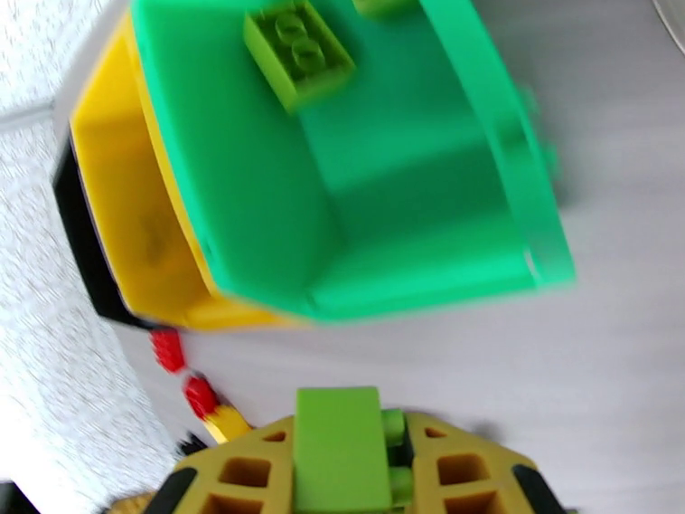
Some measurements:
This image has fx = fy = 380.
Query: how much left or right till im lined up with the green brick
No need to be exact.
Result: left: 7 millimeters
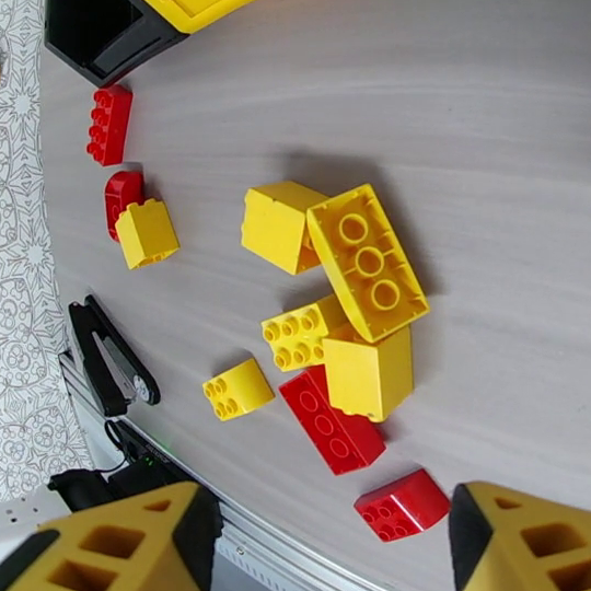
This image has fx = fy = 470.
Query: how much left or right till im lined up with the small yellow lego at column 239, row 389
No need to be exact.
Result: left: 69 millimeters
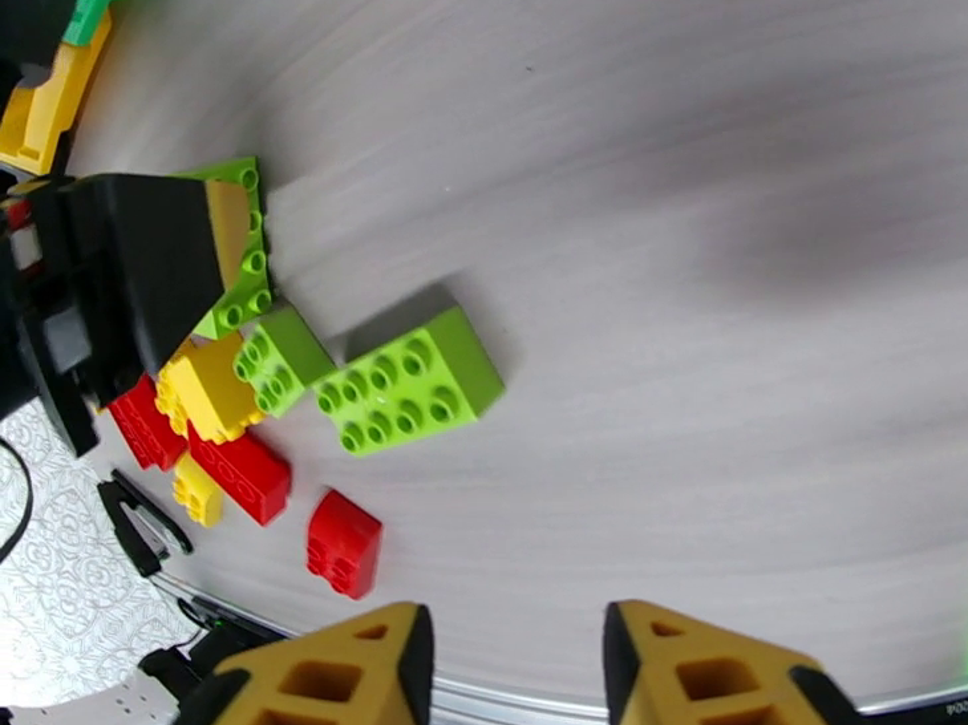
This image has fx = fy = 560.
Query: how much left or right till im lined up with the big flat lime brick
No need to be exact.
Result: left: 37 millimeters
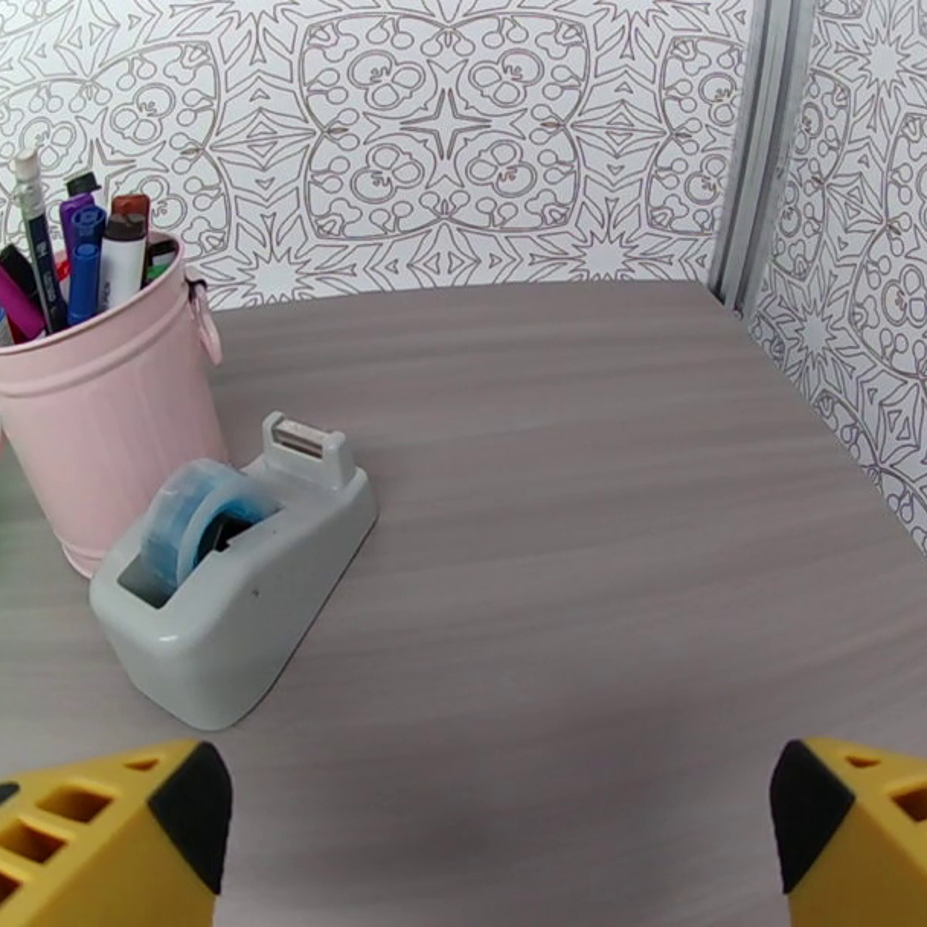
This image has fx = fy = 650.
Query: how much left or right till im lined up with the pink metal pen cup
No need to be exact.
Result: left: 146 millimeters
